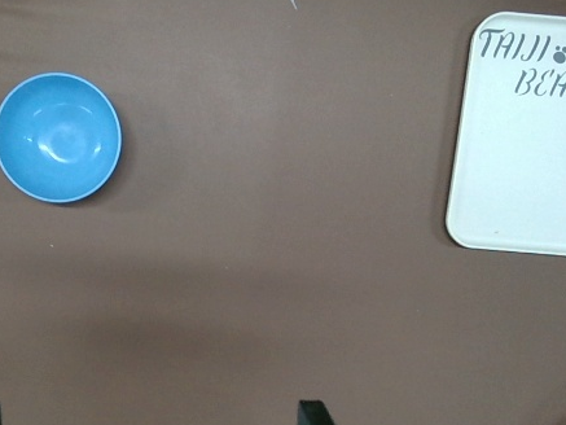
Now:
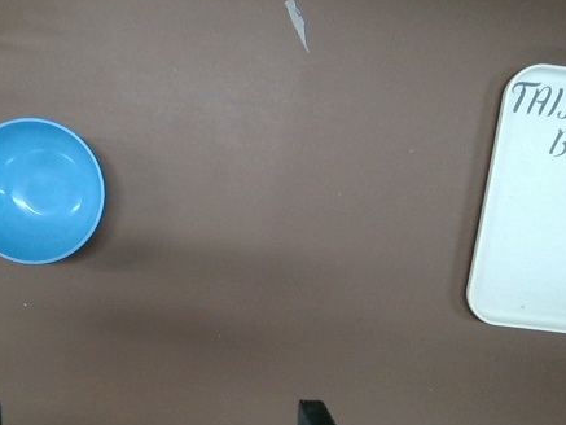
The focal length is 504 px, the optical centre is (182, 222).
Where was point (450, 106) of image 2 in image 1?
[424, 53]
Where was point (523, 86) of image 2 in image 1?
[489, 32]
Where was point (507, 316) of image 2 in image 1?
[483, 241]
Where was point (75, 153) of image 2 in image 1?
[93, 105]
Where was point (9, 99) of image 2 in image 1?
[32, 60]
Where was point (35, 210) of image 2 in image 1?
[59, 157]
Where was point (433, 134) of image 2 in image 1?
[410, 78]
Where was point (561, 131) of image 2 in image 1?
[524, 72]
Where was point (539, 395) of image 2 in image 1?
[514, 312]
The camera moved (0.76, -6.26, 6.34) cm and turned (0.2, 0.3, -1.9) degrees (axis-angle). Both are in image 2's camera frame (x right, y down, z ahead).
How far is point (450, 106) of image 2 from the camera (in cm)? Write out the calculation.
Match in image 1: (424, 53)
Lens distortion: small
Corrected for the turn = (424, 53) rotated by (-0.2, -0.3, 1.9) degrees = (426, 63)
Shift in y = 63 - 106 = -43 px
Pixels from centre = 63 - 222 = -159 px
Depth = (focal length * move down - pixels from centre * move ahead) / shift = (504 * (-6.26) - (-159) * 6.34) / (-43) = (-3155.04 - (-1008.06)) / (-43) = -2146.98 / (-43) = 49.9 cm
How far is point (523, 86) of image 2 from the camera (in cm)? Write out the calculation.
Match in image 1: (489, 32)
Lens distortion: small
Corrected for the turn = (489, 32) rotated by (-0.2, -0.3, 1.9) degrees = (491, 45)
Shift in y = 45 - 86 = -41 px
Pixels from centre = 45 - 222 = -177 px
Depth = (focal length * move down - pixels from centre * move ahead) / shift = (504 * (-6.26) - (-177) * 6.34) / (-41) = (-3155.04 - (-1122.18)) / (-41) = -2032.86 / (-41) = 49.6 cm
